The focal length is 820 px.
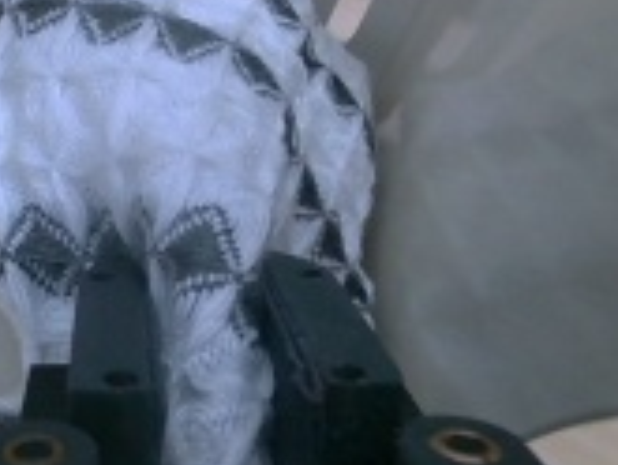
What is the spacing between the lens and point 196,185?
0.096 meters

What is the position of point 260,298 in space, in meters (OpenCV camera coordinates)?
(-0.006, 0.008, 0.095)

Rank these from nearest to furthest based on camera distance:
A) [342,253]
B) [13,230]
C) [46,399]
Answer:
[46,399] < [13,230] < [342,253]

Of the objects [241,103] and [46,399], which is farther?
[241,103]

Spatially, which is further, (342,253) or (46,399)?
(342,253)

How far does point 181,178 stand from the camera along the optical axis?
96mm

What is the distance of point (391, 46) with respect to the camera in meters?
0.168

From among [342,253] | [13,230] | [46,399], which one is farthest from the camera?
[342,253]

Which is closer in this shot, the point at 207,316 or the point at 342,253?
the point at 207,316

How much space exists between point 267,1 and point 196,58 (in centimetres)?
2.4

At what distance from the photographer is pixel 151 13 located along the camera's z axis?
0.346 feet

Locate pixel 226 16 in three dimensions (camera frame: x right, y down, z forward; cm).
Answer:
(-1.2, -2.9, 11.3)

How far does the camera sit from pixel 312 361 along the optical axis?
7.9 centimetres

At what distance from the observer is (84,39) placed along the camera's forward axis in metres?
0.101

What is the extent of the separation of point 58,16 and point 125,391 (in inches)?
2.17

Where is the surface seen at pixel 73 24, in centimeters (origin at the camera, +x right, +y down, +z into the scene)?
(-3.0, -2.7, 10.2)

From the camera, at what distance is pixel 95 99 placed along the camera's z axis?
98 mm

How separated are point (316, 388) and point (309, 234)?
0.055 m

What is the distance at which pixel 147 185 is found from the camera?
9.6cm

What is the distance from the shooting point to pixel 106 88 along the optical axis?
98 mm

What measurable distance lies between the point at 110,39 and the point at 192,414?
0.159 feet
